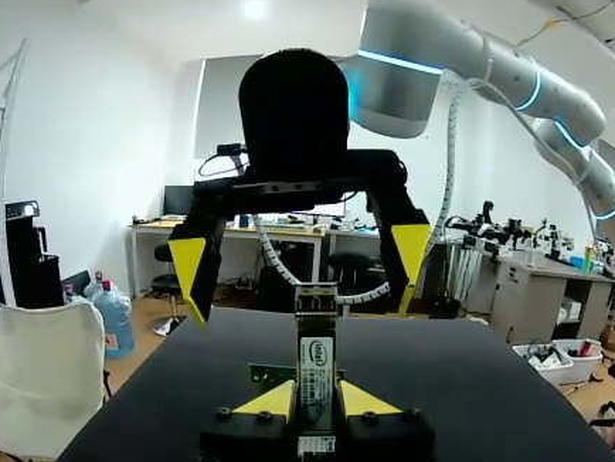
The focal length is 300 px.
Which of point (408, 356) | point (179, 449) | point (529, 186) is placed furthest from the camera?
point (529, 186)

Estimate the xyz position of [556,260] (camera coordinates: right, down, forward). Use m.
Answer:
(2.427, 0.185, 2.163)

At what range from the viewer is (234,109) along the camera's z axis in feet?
9.75

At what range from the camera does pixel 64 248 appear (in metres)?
1.64

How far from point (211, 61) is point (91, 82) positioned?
61.93 inches

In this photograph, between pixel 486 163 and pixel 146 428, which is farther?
pixel 486 163

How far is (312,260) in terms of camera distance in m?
2.40

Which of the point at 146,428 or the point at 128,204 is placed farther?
the point at 128,204

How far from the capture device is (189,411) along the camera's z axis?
0.987 feet

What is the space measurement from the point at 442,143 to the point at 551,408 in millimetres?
2972

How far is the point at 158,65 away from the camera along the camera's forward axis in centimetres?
254.2

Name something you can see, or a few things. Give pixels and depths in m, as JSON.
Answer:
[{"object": "module", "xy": [315, 369], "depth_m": 0.102}]

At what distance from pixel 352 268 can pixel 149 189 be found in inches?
85.56

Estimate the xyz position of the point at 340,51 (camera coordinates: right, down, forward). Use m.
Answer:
(0.325, -1.883, 2.692)

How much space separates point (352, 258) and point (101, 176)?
2.20 meters

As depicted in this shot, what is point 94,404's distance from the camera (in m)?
0.65

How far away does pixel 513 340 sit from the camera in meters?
1.52

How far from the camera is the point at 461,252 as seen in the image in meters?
2.45
